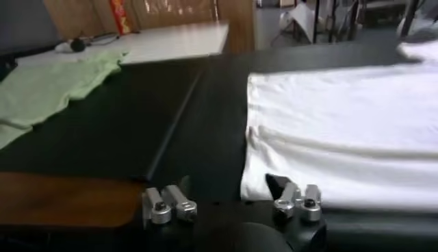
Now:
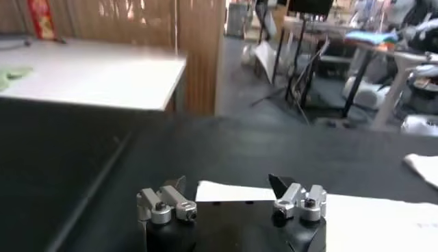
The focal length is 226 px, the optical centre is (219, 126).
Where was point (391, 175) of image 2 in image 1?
[378, 58]
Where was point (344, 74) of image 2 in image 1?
[398, 19]
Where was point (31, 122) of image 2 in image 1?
[146, 70]
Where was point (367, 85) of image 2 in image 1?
[423, 23]
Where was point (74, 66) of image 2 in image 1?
[152, 44]
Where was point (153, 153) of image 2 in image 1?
[219, 71]
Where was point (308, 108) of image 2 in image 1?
hidden
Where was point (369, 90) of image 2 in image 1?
[426, 27]
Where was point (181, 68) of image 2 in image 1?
[225, 31]
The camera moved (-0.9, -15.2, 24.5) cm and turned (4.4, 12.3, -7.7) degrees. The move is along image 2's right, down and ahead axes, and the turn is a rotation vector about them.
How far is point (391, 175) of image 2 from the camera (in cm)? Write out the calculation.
Match in image 1: (378, 58)
Lens distortion: small
Corrected for the turn = (378, 58) rotated by (-4.4, -12.3, 7.7) degrees = (318, 99)
Parallax in y = 99 - 175 = -76 px
Pixels from centre = 99 - 126 = -27 px
Depth = (focal length * move down - pixels from centre * move ahead) / parallax = (226 * (-15.2) - (-27) * 24.5) / (-76) = (-3435.2 - (-661.5)) / (-76) = -2773.7 / (-76) = 36.5 cm
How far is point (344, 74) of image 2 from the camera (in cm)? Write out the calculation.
Match in image 1: (398, 19)
Lens distortion: small
Corrected for the turn = (398, 19) rotated by (-4.4, -12.3, 7.7) degrees = (335, 70)
Parallax in x = 335 - 344 = -9 px, too small to triangulate
Depth ≈ 364.4 cm
